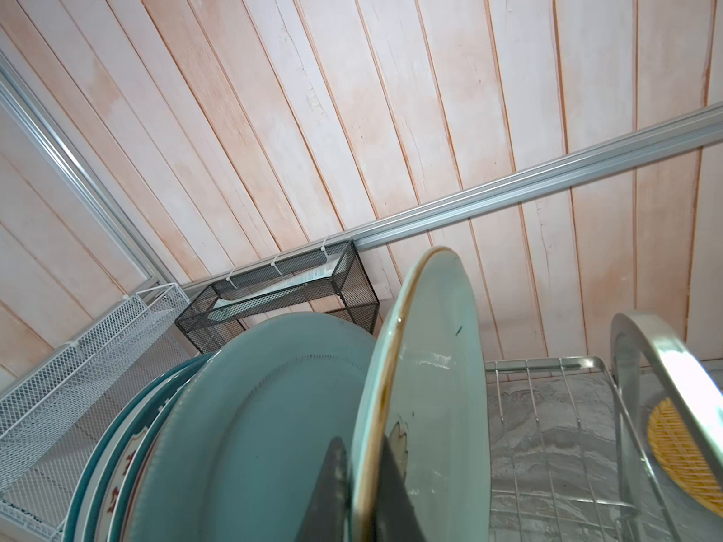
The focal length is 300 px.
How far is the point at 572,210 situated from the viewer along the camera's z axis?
0.461 meters

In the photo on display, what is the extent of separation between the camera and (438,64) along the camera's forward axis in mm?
412

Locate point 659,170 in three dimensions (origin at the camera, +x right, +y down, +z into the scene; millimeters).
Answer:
(397, -125, 414)

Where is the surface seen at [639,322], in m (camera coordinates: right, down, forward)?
(0.135, 0.023, 0.149)

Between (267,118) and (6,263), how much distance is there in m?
0.461

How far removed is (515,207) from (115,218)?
74.5 cm

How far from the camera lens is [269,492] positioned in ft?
0.518

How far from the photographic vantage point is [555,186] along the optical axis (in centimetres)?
41.3

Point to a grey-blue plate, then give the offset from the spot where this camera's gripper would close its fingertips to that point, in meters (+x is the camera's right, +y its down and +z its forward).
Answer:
[262,422], offset (-0.054, 0.026, 0.076)

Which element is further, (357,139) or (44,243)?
(44,243)

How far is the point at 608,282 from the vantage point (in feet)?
1.633

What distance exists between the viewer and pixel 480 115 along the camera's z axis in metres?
0.429

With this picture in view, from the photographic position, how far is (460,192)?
1.508 feet

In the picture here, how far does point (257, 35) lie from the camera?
0.438 metres

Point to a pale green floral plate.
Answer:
(435,375)

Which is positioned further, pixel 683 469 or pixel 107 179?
pixel 107 179

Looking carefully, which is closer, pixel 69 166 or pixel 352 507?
pixel 352 507

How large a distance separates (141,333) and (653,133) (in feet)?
2.480

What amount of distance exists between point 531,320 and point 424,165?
0.331 meters
